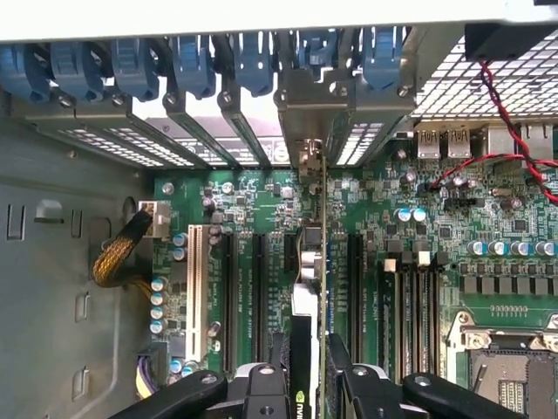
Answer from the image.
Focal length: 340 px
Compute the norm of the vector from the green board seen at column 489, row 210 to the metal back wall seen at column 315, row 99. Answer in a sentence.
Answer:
The metal back wall seen at column 315, row 99 lies at a distance from the green board seen at column 489, row 210 of about 6.3 inches.
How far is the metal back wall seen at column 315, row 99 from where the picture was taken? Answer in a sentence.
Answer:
The metal back wall seen at column 315, row 99 sits 4.7 inches from the camera.
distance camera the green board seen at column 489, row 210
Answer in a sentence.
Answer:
As far as I can tell, the green board seen at column 489, row 210 is 8.5 inches from the camera.
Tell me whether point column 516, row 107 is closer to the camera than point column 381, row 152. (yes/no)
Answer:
Yes
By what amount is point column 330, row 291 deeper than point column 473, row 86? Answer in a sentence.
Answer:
With point column 473, row 86 set to zero depth, point column 330, row 291 sits at 2.8 inches.
